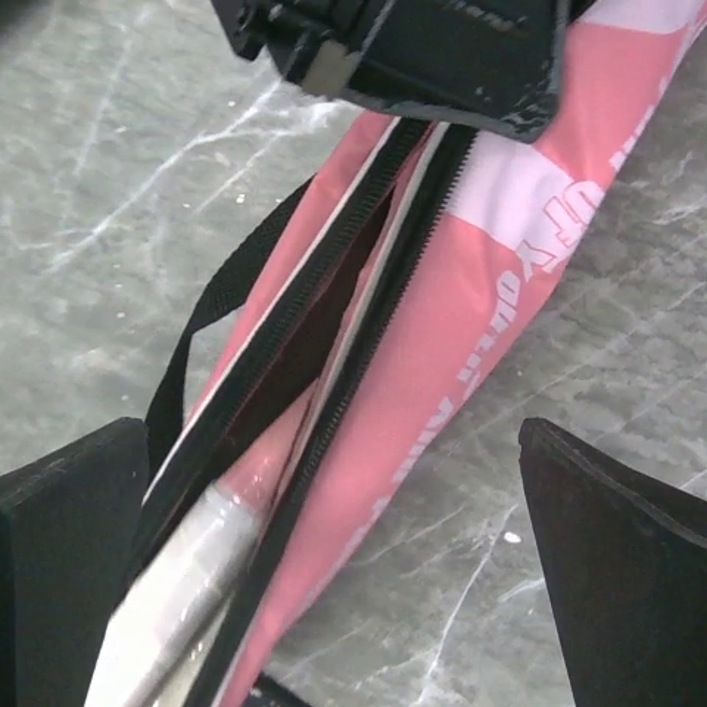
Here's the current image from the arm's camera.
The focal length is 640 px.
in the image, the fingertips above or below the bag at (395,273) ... Below
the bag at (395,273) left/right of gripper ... Right
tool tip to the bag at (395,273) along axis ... 4 centimeters
